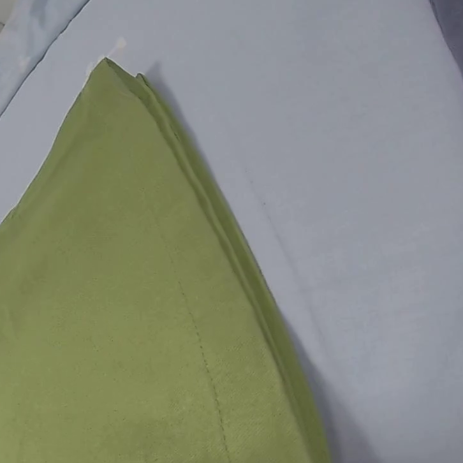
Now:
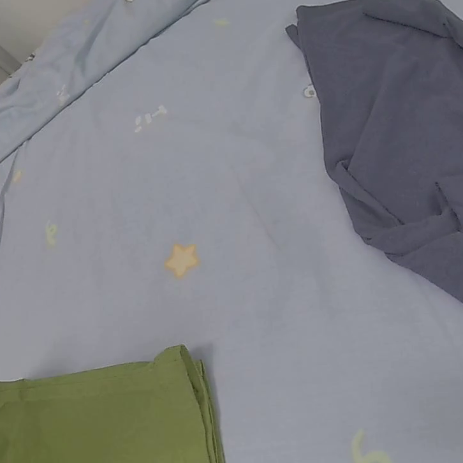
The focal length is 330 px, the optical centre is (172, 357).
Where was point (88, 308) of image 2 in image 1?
hidden
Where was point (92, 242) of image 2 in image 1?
hidden
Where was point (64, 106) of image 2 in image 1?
[28, 72]
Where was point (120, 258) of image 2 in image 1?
hidden
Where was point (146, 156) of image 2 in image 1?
hidden
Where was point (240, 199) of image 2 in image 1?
[243, 199]
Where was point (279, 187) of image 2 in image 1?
[345, 162]
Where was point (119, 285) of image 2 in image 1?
hidden
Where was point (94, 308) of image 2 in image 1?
hidden
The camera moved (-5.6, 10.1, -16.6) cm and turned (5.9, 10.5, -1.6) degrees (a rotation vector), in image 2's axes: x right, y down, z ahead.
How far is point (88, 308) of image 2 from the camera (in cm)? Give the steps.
Match in image 1: hidden, so can't triangulate
Depth by eye ≈ 35.0 cm
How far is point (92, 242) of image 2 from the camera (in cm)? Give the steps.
Match in image 1: hidden, so can't triangulate
Depth by eye ≈ 37.4 cm
